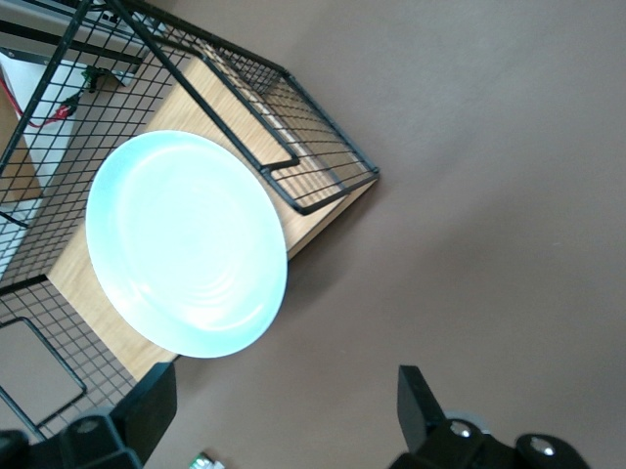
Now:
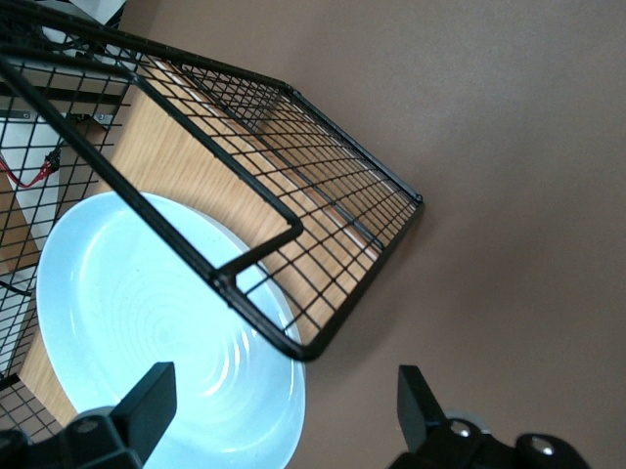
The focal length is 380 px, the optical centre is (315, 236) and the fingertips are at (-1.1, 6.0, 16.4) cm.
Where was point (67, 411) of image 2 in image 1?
[88, 305]
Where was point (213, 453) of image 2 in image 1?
[204, 329]
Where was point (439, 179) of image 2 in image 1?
[392, 157]
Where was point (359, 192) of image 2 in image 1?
[333, 154]
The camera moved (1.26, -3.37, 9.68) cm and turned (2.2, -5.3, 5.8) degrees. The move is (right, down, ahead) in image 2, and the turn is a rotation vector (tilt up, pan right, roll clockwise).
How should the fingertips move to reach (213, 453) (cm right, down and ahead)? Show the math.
Match in image 1: (204, 329)
Lens distortion: small
Corrected for the turn = (204, 329) rotated by (-2.2, 5.3, -5.8) degrees = (251, 351)
Parallax in y = 351 - 453 = -102 px
Pixels from centre = 351 - 236 = 115 px
Depth = (focal length · move down - pixels from centre · move ahead) / parallax = (380 · (-3.37) - 115 · 9.68) / (-102) = (-1280.6 - 1113.2) / (-102) = -2393.8 / (-102) = 23.5 cm
Right of the camera ≈ -6.3 cm
Down from the camera ≈ 13.7 cm
Offset = (right, down, depth) - fingertips = (-6.3, 13.7, 23.5) - (-1.1, 6.0, 16.4) = (-5.2, 7.7, 7.1) cm
Would the fingertips close on that exact spot? no
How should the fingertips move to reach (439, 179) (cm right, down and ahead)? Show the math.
Match in image 1: (392, 157)
Lens distortion: small
Corrected for the turn = (392, 157) rotated by (-2.2, 5.3, -5.8) degrees = (421, 161)
Parallax in x = 421 - 439 = -18 px
Pixels from centre = 421 - 315 = 106 px
Depth = (focal length · move right - pixels from centre · move ahead) / parallax = (380 · 1.26 - 106 · 9.68) / (-18) = (478.8 - 1026.08) / (-18) = -547.28 / (-18) = 30.4 cm
Right of the camera = (x - centre x) · depth / focal length = (439 - 315) · 30.4 / 380 = 9.9 cm
Down from the camera = (y - centre y) · depth / focal length = (179 - 236) · 30.4 / 380 = -4.6 cm
Offset = (right, down, depth) - fingertips = (9.9, -4.6, 30.4) - (-1.1, 6.0, 16.4) = (11.0, -10.6, 14.0) cm
Would the fingertips close on that exact spot? no
